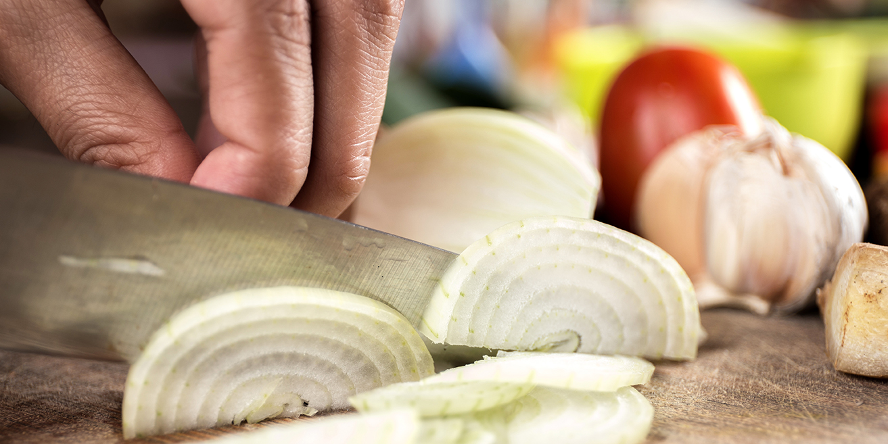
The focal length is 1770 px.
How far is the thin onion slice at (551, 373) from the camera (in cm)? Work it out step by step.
Edges: (440, 372), (647, 382)
Physical span ≈ 4.1 cm
Span in the image = √((647 - 440)² + (382 - 372)²) = 207 px
Distance from the camera = focal length × physical span / span in the image = 1770 × 4.1 / 207 = 35.1 cm
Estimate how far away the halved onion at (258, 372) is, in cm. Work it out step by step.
Edges: (123, 391), (429, 352)
Physical span ≈ 6.3 cm
Span in the image = √((429 - 123)² + (391 - 352)²) = 308 px
Distance from the camera = focal length × physical span / span in the image = 1770 × 6.3 / 308 = 36.2 cm
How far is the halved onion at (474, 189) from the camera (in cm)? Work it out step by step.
Edges: (372, 150), (593, 214)
Physical span ≈ 5.6 cm
Span in the image = √((593 - 372)² + (214 - 150)²) = 230 px
Distance from the camera = focal length × physical span / span in the image = 1770 × 5.6 / 230 = 43.1 cm
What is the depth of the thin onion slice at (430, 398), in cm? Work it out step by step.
Edges: (348, 398), (518, 398)
Physical span ≈ 3.3 cm
Span in the image = 518 - 348 = 170 px
Distance from the camera = focal length × physical span / span in the image = 1770 × 3.3 / 170 = 34.4 cm
